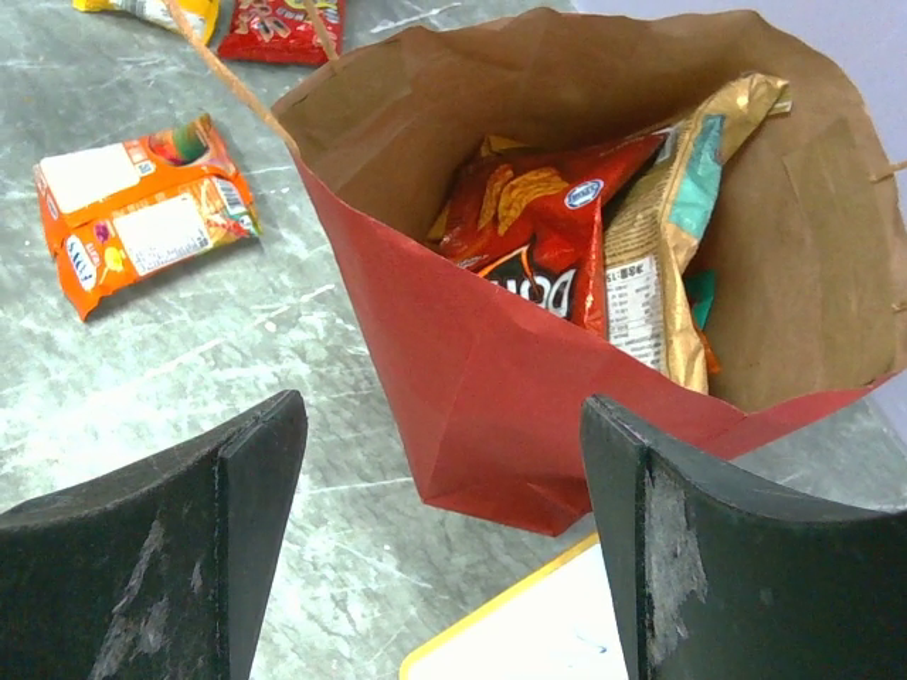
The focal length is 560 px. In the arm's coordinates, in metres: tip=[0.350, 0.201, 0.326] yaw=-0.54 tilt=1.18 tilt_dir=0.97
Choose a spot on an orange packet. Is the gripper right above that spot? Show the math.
Orange packet: pixel (136, 206)
Spot straight below the gripper: (400, 470)
Offset right in the image ≈ -0.218 m
Offset up in the image ≈ 0.200 m
Image right, in the arm's axes = (cos(yaw), sin(yaw)) = (cos(-0.54), sin(-0.54)) = (0.858, -0.514)
Image up, in the arm's axes = (-sin(yaw), cos(yaw)) = (0.514, 0.858)
Move = offset right · image right + offset up · image up = -0.218 · (0.858, -0.514) + 0.200 · (0.514, 0.858) = (-0.084, 0.284) m
New position = tip + move = (0.350, 0.201) + (-0.084, 0.284) = (0.266, 0.485) m
Distance to move = √((-0.084)² + 0.284²) = 0.296 m
Lined up (within 0.02 m)? 0.296 ≥ 0.02, so no
